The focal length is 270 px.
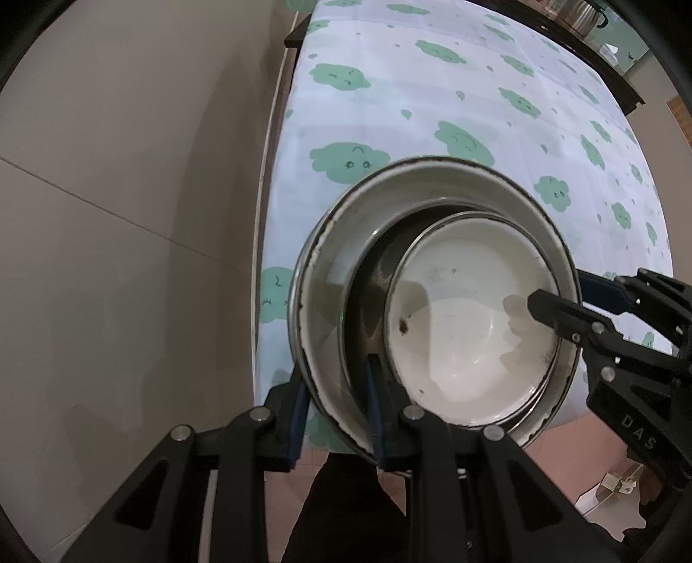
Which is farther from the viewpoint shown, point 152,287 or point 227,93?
point 227,93

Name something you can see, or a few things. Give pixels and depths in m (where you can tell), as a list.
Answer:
- metal pot (583, 17)
- smaller white bowl (458, 312): 0.154 m
- large white enamel bowl (346, 225): 0.116 m
- table (433, 108): 0.210 m
- beige wall (129, 217): 0.281 m

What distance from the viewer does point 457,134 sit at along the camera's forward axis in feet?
0.685

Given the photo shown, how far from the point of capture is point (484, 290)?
149 millimetres

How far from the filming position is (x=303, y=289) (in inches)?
4.15

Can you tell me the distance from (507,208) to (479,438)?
0.404 feet

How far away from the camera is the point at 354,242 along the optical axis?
0.121 m

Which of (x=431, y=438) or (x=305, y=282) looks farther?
(x=305, y=282)

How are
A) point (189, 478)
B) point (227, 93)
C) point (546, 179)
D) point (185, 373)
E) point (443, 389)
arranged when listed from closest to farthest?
point (189, 478), point (443, 389), point (546, 179), point (185, 373), point (227, 93)

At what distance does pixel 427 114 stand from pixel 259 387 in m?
0.300

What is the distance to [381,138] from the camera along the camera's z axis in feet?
0.680

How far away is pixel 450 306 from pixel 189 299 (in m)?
0.484

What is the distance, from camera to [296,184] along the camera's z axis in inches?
8.09

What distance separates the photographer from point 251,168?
30.35 inches

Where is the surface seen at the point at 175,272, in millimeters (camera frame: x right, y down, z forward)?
(-299, -44, 417)

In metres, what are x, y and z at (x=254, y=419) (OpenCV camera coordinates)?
(-0.027, 0.039, 0.075)

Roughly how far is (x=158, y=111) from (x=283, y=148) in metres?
0.312

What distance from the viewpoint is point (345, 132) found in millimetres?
208
